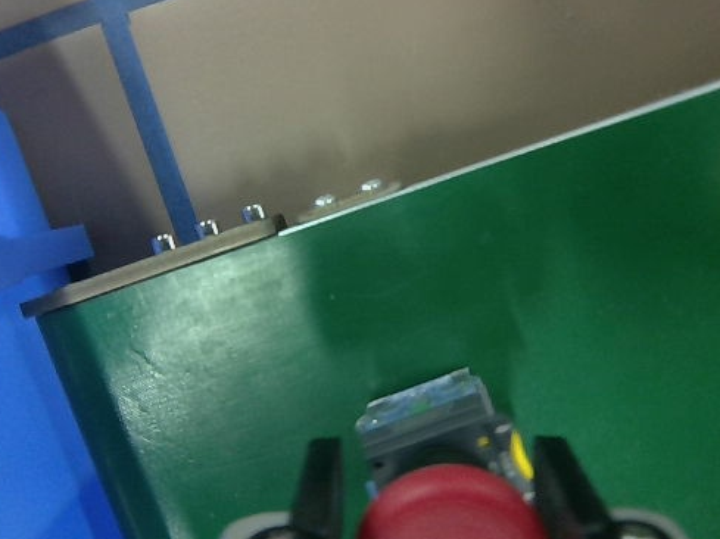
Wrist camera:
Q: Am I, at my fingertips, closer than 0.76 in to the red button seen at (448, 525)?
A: no
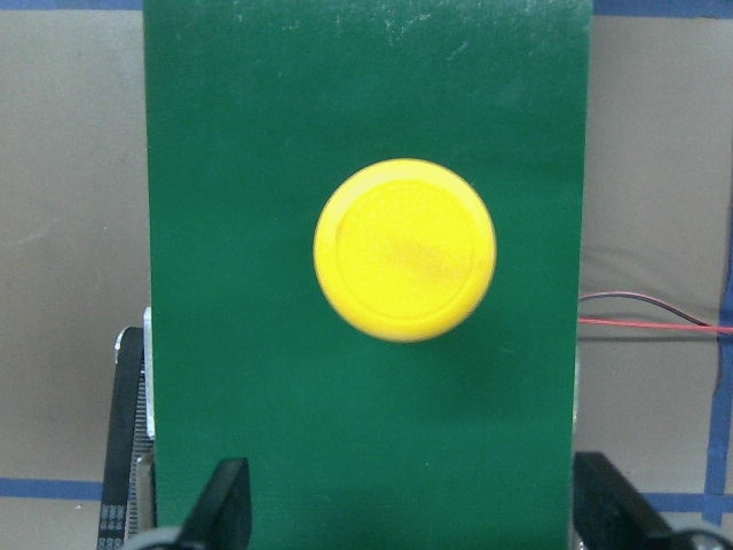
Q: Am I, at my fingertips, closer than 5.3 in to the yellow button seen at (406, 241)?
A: yes
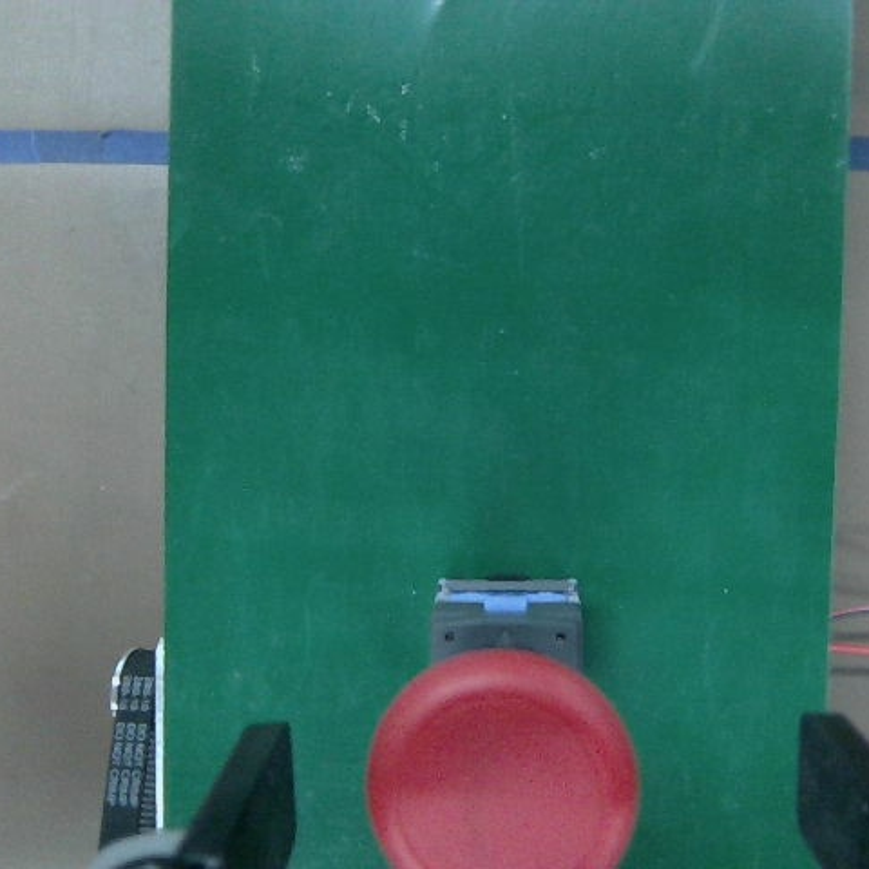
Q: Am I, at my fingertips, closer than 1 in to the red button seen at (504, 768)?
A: yes
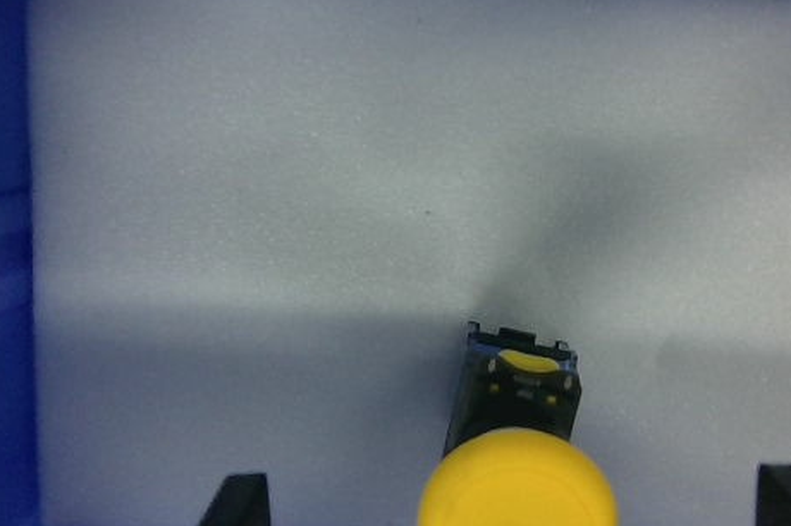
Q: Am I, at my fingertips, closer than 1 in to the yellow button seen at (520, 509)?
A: yes
